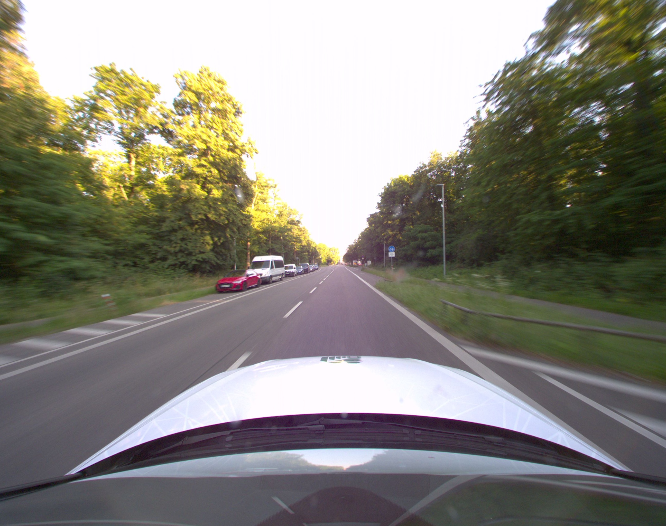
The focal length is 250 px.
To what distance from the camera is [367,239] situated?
69876mm

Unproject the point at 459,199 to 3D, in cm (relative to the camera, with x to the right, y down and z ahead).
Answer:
(807, -408, 1651)

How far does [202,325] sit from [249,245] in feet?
115

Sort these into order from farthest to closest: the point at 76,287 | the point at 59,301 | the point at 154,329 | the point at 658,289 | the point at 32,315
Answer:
the point at 76,287
the point at 59,301
the point at 32,315
the point at 658,289
the point at 154,329

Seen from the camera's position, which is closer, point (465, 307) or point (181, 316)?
point (465, 307)

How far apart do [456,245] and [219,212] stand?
73.6 feet

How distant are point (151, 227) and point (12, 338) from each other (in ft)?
59.8

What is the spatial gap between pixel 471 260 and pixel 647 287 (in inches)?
627

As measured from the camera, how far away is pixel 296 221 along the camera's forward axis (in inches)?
2581

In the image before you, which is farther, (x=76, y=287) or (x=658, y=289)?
(x=76, y=287)

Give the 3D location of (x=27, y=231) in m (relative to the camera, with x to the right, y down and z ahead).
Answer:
(-13.80, -1.31, 11.10)

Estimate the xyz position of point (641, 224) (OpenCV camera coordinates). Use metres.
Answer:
(13.11, -1.58, 10.75)

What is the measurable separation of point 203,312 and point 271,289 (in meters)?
7.15

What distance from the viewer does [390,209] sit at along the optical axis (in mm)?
39234

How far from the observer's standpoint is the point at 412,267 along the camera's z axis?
34.1 m

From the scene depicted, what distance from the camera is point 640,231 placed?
36.2 feet

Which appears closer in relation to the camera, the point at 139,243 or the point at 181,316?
the point at 181,316

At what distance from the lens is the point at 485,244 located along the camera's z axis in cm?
2100

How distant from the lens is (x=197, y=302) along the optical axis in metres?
11.0

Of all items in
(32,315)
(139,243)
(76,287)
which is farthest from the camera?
(139,243)

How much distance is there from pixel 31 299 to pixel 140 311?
5219 millimetres

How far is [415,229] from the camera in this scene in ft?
109

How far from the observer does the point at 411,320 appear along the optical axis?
6.36m
